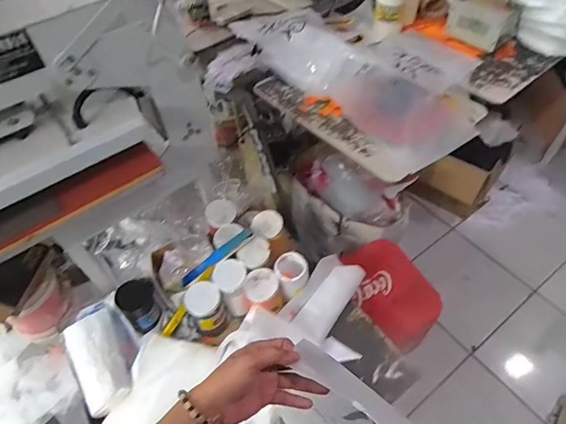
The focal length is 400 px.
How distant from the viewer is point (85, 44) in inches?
31.14

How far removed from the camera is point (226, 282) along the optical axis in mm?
1125

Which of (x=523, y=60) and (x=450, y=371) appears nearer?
(x=523, y=60)

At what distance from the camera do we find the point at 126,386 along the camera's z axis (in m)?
1.04

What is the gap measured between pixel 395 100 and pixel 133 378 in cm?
98.6

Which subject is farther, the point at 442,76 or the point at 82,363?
the point at 442,76

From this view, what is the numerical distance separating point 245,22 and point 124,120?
2.111 ft

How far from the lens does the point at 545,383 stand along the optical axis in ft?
4.40

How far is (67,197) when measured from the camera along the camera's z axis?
90.8cm

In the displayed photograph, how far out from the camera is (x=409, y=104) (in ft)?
3.42

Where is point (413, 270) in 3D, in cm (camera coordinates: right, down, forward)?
(41.5, 18.5, 127.8)

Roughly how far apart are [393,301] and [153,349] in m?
0.73

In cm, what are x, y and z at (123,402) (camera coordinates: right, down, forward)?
(-40.7, 48.6, 102.2)

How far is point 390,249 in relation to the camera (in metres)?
1.31

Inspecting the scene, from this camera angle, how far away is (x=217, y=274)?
1138mm

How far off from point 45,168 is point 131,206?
10.56 inches

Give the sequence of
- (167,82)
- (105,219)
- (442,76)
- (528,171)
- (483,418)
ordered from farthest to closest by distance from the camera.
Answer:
(528,171) > (483,418) > (442,76) > (105,219) > (167,82)

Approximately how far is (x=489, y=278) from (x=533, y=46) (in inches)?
34.36

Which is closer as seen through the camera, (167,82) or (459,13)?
(167,82)

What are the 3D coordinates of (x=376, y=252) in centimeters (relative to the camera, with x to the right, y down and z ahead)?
(30.6, 13.4, 131.7)

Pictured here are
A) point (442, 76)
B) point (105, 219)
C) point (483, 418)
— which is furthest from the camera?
point (483, 418)

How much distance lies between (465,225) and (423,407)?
80.8cm

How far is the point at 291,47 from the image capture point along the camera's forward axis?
3.959 ft
